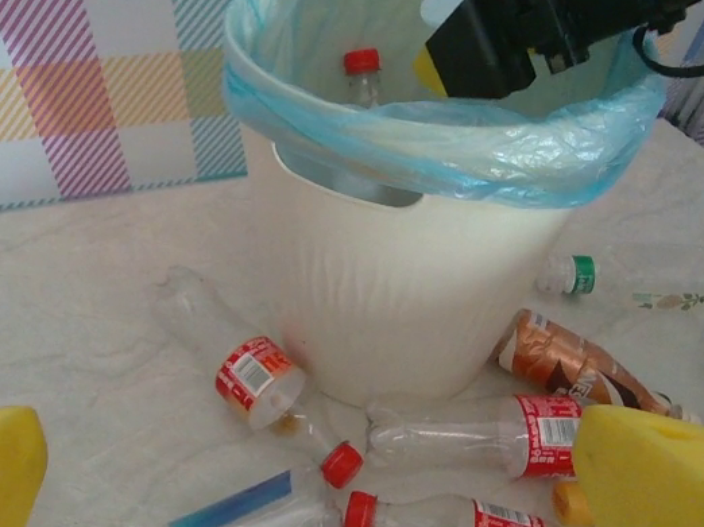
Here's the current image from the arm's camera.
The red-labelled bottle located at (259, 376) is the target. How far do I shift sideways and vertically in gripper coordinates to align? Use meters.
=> Move 0.036m left and 0.209m down.
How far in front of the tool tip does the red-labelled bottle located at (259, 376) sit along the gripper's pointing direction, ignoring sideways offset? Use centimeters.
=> I'd say 25.5cm.
